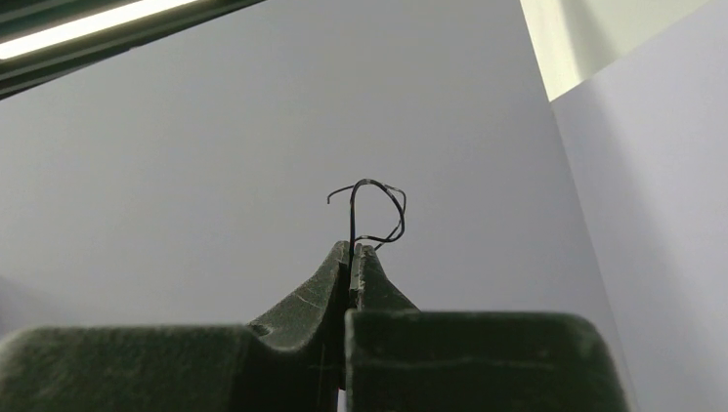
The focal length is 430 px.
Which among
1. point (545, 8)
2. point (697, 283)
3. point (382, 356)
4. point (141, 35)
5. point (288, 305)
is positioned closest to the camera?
point (382, 356)

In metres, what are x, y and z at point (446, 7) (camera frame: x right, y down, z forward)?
(0.138, -0.335, 0.705)

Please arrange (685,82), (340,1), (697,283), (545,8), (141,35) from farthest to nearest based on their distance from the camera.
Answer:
(141,35) > (545,8) > (340,1) > (697,283) > (685,82)

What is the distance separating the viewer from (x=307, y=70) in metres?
0.737

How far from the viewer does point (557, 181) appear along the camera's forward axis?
2.327ft

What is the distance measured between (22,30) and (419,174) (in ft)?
7.925

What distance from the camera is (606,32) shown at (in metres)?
0.641

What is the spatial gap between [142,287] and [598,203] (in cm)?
81.3

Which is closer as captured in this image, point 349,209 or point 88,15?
point 349,209

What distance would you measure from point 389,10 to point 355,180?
295 mm

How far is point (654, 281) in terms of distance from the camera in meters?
0.562

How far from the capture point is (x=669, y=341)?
1.804 feet

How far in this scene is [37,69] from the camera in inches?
94.07

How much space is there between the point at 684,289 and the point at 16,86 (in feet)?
10.282

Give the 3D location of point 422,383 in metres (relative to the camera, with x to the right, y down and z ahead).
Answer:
(0.004, 0.013, 0.031)

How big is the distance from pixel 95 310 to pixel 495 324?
0.957 meters

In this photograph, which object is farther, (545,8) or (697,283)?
(545,8)

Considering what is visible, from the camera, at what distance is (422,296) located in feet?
2.434

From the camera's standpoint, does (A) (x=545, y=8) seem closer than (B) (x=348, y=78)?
No

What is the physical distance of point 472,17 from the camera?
27.65 inches

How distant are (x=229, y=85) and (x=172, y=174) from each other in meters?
0.192

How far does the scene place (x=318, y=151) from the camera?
2.443 feet

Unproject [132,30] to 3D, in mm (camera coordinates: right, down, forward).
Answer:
(-1326, -1004, 2413)
